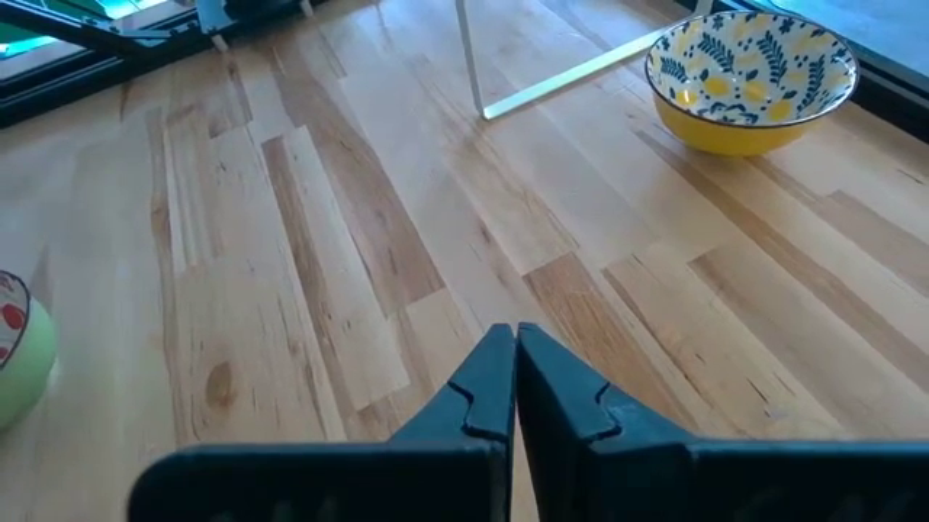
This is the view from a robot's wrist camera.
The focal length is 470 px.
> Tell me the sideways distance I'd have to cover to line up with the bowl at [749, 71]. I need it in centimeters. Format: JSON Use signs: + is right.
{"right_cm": 18.7}
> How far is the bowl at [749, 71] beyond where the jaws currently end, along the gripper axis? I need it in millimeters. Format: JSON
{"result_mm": 268}
